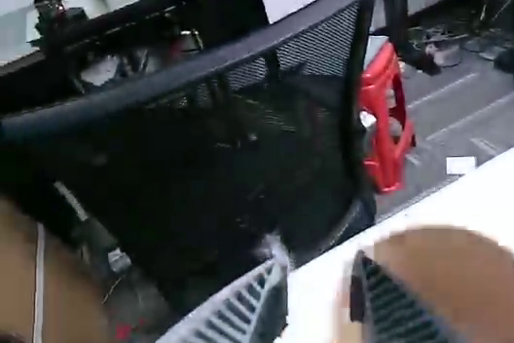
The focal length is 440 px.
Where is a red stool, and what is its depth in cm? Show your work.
Pixel: (385, 110)
Opposite edges: (380, 47), (392, 191)
Size in the image = √((392 - 380)² + (191 - 47)²) = 144 px
Actual size ≈ 46.7 cm
Depth = focal length · actual size / size in the image = 440 · 46.7 / 144 = 142.7 cm
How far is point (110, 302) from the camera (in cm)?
143.0
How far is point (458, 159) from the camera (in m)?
1.567
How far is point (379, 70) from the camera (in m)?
1.301
